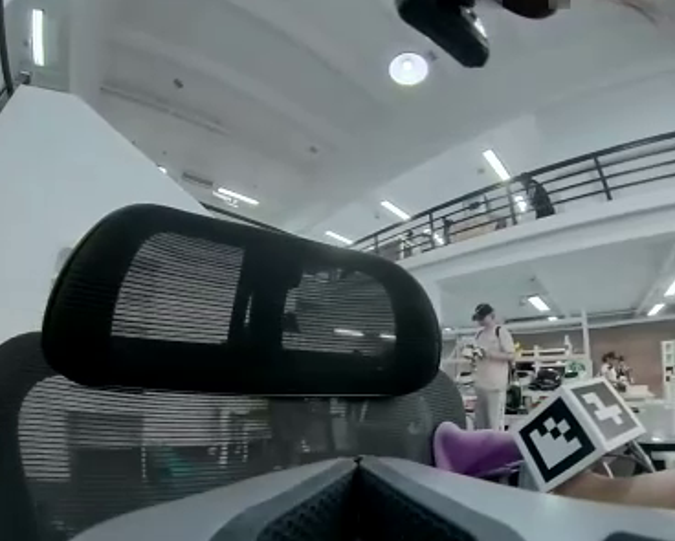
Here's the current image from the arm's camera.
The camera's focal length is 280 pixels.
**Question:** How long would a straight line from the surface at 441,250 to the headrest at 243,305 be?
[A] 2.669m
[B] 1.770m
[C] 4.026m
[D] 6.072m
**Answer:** [C]

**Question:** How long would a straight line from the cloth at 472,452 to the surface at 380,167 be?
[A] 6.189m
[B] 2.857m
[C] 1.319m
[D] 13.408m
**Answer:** [A]

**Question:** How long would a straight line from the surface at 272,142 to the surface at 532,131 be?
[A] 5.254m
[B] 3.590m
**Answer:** [A]

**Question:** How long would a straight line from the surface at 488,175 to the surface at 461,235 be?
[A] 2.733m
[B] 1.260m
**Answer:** [A]

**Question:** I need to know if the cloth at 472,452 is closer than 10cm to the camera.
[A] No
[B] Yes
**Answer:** [A]

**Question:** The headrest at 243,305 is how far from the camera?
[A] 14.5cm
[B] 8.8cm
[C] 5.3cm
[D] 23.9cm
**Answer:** [D]

